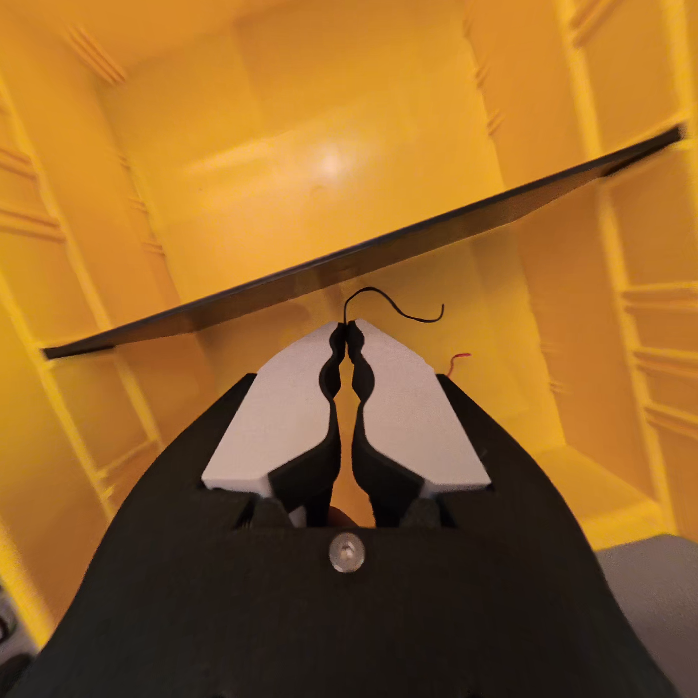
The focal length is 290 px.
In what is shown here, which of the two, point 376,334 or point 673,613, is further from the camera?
point 673,613

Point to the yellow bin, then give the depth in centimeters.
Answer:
(340, 158), 15.1 centimeters

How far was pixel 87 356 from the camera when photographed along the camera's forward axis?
10.6cm

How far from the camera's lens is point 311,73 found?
0.146m

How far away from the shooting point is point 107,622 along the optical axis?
0.042 meters

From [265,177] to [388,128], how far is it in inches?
2.65

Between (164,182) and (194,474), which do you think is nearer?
(194,474)

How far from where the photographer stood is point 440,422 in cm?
7.7

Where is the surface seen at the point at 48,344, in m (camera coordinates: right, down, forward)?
(-0.098, -0.001, 0.096)

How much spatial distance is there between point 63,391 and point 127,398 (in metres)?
0.022

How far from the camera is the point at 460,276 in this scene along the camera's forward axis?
0.159 meters

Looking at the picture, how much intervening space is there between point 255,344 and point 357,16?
170 mm

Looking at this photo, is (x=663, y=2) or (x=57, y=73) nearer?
(x=663, y=2)

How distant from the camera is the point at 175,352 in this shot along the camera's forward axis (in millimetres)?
149

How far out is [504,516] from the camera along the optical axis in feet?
0.188

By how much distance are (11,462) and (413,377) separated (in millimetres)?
115

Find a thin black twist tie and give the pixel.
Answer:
(392,302)

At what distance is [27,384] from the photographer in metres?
0.089

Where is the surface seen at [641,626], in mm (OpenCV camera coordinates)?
(187, 177, 187)
